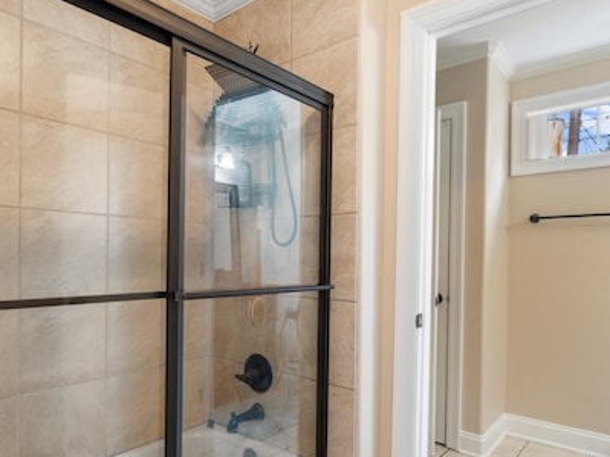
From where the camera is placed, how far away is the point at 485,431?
8.36 feet

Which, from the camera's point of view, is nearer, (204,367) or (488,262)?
(204,367)

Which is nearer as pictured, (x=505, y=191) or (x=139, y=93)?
(x=139, y=93)

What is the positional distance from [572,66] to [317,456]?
109 inches

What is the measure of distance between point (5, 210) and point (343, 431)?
152cm

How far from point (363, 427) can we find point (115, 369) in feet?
3.53

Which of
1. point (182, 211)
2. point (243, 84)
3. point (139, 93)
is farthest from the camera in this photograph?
point (139, 93)

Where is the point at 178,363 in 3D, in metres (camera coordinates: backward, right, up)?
(-1.18, -0.38, -0.40)

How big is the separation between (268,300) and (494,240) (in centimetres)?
170

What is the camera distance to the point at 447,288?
2645 mm

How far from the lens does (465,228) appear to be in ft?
8.63

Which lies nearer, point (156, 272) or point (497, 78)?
point (156, 272)

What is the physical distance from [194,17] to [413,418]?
2135 millimetres

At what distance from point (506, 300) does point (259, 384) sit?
191 cm

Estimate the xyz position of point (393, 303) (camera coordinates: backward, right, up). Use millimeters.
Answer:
(-1686, 345, -305)

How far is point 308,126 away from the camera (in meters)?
1.72

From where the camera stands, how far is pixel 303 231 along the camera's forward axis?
67.6 inches

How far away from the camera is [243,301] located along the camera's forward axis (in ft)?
5.36

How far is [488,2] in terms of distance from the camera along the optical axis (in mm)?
1585

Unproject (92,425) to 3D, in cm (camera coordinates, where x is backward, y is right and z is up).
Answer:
(-164, -91, -84)

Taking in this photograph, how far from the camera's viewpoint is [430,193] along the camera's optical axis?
1.71 m

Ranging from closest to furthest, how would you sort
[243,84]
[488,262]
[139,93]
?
[243,84] < [139,93] < [488,262]

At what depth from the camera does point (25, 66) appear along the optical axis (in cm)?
149
